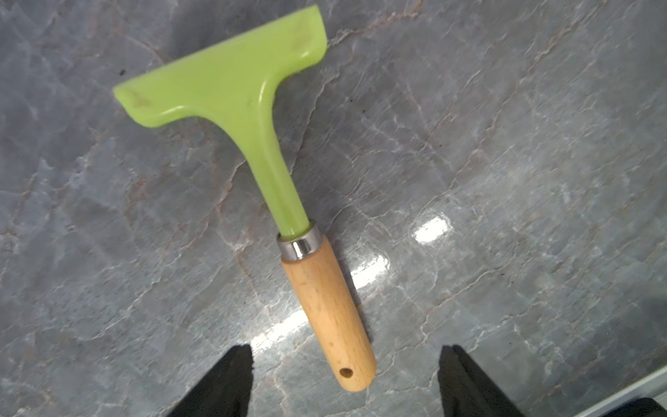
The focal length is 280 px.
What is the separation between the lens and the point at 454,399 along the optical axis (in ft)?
0.275

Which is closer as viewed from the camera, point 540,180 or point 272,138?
point 272,138

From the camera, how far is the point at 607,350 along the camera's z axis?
0.170 meters

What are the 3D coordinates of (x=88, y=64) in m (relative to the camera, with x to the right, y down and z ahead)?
(-0.111, -0.061, 0.131)

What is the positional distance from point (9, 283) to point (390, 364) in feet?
0.693

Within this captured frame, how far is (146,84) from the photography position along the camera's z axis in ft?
0.330

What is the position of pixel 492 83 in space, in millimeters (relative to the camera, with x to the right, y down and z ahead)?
(77, -57, 133)

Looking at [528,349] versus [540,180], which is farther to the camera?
[528,349]

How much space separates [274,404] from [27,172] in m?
0.173

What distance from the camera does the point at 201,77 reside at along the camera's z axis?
0.330 ft

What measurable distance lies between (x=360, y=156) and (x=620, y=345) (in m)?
0.196

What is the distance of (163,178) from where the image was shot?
14.3 centimetres

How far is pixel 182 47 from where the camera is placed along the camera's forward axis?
0.129 meters

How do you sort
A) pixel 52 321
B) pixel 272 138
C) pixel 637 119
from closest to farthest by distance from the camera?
1. pixel 272 138
2. pixel 637 119
3. pixel 52 321

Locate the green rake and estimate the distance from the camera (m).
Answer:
[243, 90], 0.102 m

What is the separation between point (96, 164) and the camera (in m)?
0.141

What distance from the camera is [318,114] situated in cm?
13.6

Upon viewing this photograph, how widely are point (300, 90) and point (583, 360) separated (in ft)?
0.736

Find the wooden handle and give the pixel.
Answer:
(326, 308)
